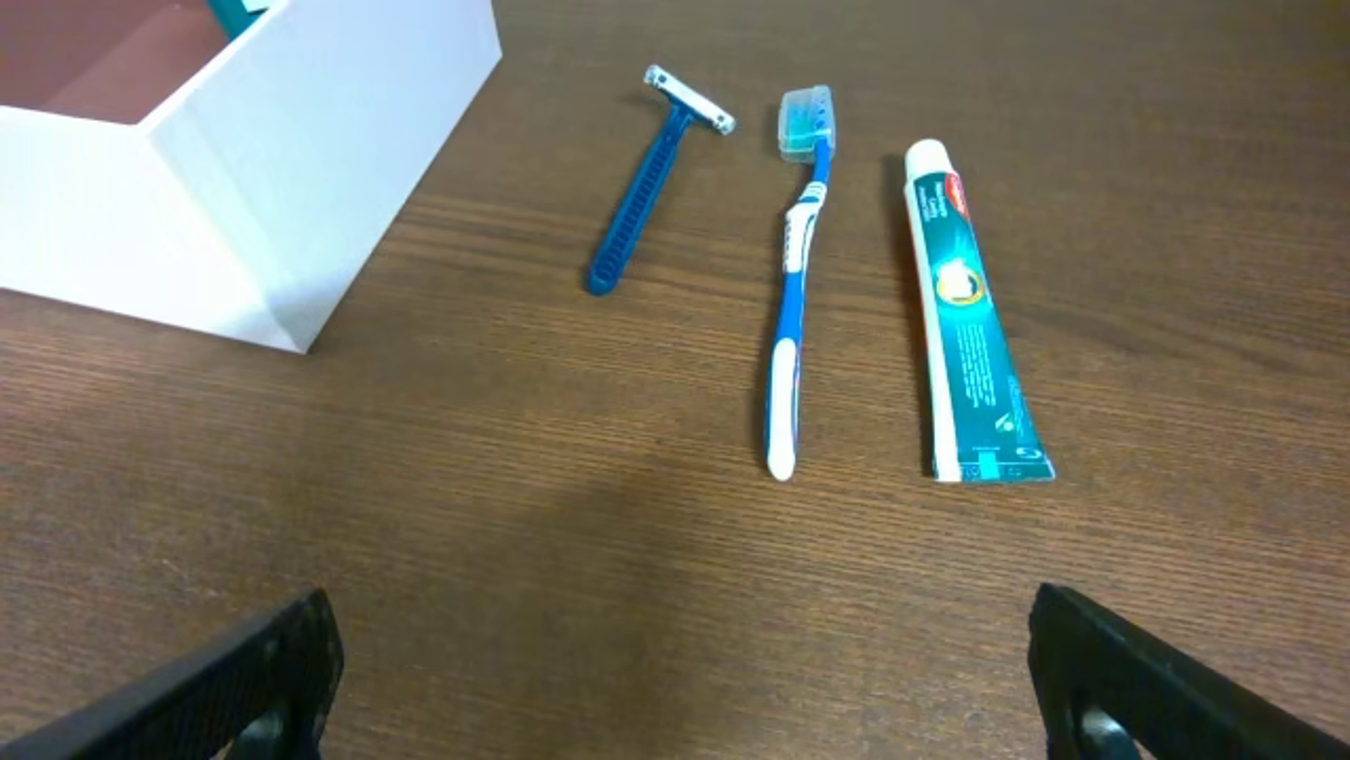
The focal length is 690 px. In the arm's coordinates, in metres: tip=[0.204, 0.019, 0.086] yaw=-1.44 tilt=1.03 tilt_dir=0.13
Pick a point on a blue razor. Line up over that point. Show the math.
Blue razor: pixel (690, 106)
Where the gripper would land: (664, 729)
Offset right in the image ≈ 0.008 m
Offset up in the image ≈ 0.241 m
Image right, in the arm's axes = (cos(yaw), sin(yaw)) = (cos(-1.44), sin(-1.44)) = (0.130, -0.991)
Image up, in the arm's axes = (-sin(yaw), cos(yaw)) = (0.991, 0.130)
Move = offset right * image right + offset up * image up = 0.008 * (0.130, -0.991) + 0.241 * (0.991, 0.130) = (0.240, 0.023) m
Goal = tip + move = (0.204, 0.019) + (0.240, 0.023) = (0.444, 0.042) m
Distance to move = sqrt(0.240^2 + 0.023^2) = 0.241 m
Lined up to begin with (within 0.02 m)? 0.241 >= 0.02, so no
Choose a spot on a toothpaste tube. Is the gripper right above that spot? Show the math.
Toothpaste tube: pixel (986, 442)
Where the gripper would land: (664, 729)
Offset right in the image ≈ 0.098 m
Offset up in the image ≈ 0.080 m
Image right, in the arm's axes = (cos(yaw), sin(yaw)) = (cos(-1.44), sin(-1.44)) = (0.130, -0.991)
Image up, in the arm's axes = (-sin(yaw), cos(yaw)) = (0.991, 0.130)
Move = offset right * image right + offset up * image up = 0.098 * (0.130, -0.991) + 0.080 * (0.991, 0.130) = (0.092, -0.087) m
Goal = tip + move = (0.204, 0.019) + (0.092, -0.087) = (0.296, -0.068) m
Distance to move = sqrt(0.092^2 + (-0.087)^2) = 0.127 m
Lined up (within 0.02 m)? 0.127 >= 0.02, so no
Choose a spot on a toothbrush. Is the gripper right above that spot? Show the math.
Toothbrush: pixel (808, 106)
Where the gripper would land: (664, 729)
Offset right in the image ≈ 0.060 m
Offset up in the image ≈ 0.244 m
Image right, in the arm's axes = (cos(yaw), sin(yaw)) = (cos(-1.44), sin(-1.44)) = (0.130, -0.991)
Image up, in the arm's axes = (-sin(yaw), cos(yaw)) = (0.991, 0.130)
Move = offset right * image right + offset up * image up = 0.060 * (0.130, -0.991) + 0.244 * (0.991, 0.130) = (0.250, -0.028) m
Goal = tip + move = (0.204, 0.019) + (0.250, -0.028) = (0.454, -0.009) m
Distance to move = sqrt(0.250^2 + (-0.028)^2) = 0.252 m
Lined up (within 0.02 m)? 0.252 >= 0.02, so no
